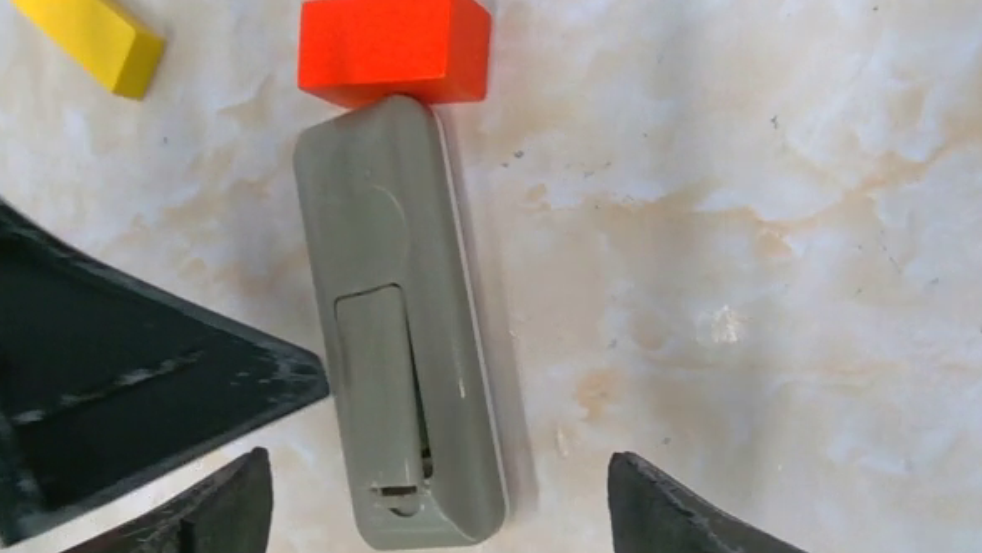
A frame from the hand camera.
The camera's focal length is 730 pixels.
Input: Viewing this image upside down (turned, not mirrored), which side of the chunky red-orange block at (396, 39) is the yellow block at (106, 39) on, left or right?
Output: right
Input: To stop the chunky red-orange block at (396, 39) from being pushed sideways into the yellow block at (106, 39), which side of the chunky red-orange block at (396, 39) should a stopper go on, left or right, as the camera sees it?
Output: left
